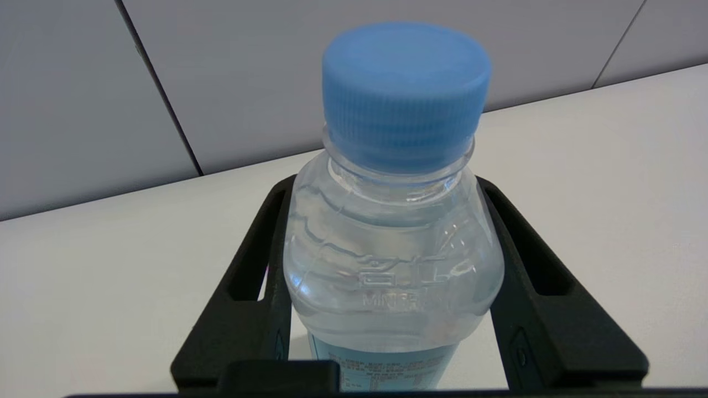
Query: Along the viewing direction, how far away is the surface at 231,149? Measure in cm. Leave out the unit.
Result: 28.9
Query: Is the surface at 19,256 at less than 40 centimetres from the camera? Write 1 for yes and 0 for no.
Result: 1
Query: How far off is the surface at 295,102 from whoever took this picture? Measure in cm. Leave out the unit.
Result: 27.7
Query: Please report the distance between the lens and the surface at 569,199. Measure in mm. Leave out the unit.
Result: 285
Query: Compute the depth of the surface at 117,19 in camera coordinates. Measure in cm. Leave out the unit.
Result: 19.7
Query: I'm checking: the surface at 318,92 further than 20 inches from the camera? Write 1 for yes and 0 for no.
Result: 0
